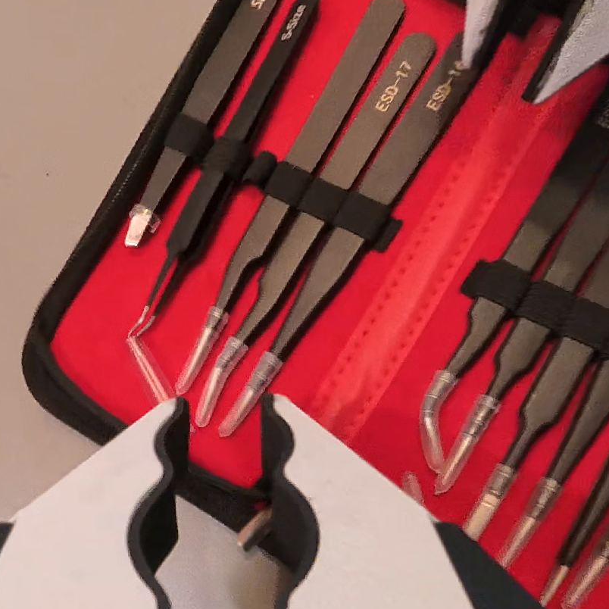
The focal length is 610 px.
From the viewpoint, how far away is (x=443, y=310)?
17.2 centimetres

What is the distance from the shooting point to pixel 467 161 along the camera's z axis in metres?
0.19

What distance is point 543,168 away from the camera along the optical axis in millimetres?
184

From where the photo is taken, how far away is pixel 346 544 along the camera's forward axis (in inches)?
3.36

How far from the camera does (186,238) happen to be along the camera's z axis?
0.587 ft

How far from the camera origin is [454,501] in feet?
0.51

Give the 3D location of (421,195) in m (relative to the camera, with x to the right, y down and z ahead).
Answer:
(0.030, -0.026, 0.185)

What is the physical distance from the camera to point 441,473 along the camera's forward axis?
0.507 feet

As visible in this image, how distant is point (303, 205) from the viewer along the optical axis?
184 mm

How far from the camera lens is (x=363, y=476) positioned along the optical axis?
0.336 ft
